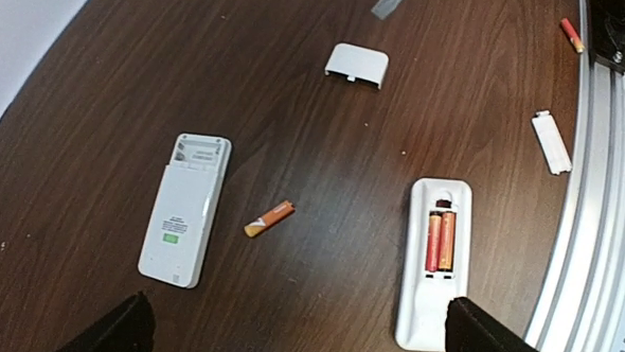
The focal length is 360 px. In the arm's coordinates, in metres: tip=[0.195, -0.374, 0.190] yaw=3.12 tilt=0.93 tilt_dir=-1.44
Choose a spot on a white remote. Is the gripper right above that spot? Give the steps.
White remote: at (178, 229)
Spot straight below the gripper: (345, 314)
Offset right in the picture ~ -0.135 m
Offset up in the picture ~ 0.067 m
Picture right, in the arm's axes = (cos(yaw), sin(yaw)) = (cos(3.12), sin(3.12)) = (-1.000, 0.022)
Picture up, in the arm's axes = (-sin(yaw), cos(yaw)) = (-0.022, -1.000)
Move = offset right * picture right + offset up * picture up = -0.135 * (-1.000, 0.022) + 0.067 * (-0.022, -1.000) = (0.134, -0.070) m
Target = tip + move = (0.195, -0.374) + (0.134, -0.070) = (0.329, -0.444) m
Length of the move = sqrt(0.134**2 + (-0.070)**2) = 0.151 m
Lined up (within 0.02 m)? 0.151 >= 0.02, so no
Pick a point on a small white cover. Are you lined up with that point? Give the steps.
Small white cover: at (355, 62)
Spot straight below the gripper: (345, 314)
Offset right in the picture ~ 0.021 m
Offset up in the picture ~ 0.223 m
Picture right, in the arm's axes = (cos(yaw), sin(yaw)) = (cos(3.12), sin(3.12)) = (-1.000, 0.022)
Picture up, in the arm's axes = (-sin(yaw), cos(yaw)) = (-0.022, -1.000)
Move = offset right * picture right + offset up * picture up = 0.021 * (-1.000, 0.022) + 0.223 * (-0.022, -1.000) = (-0.026, -0.223) m
Target = tip + move = (0.195, -0.374) + (-0.026, -0.223) = (0.169, -0.597) m
Length of the move = sqrt((-0.026)**2 + (-0.223)**2) = 0.225 m
Lined up (within 0.02 m)? 0.225 >= 0.02, so no
